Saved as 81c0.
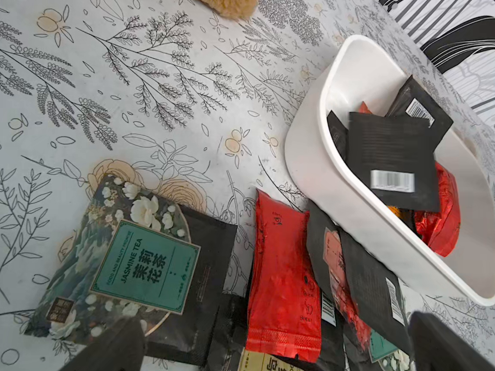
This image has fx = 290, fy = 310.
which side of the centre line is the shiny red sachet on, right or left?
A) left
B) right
B
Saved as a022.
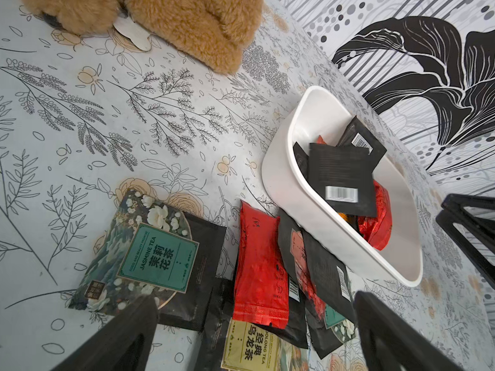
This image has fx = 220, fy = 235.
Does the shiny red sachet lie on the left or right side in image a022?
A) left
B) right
B
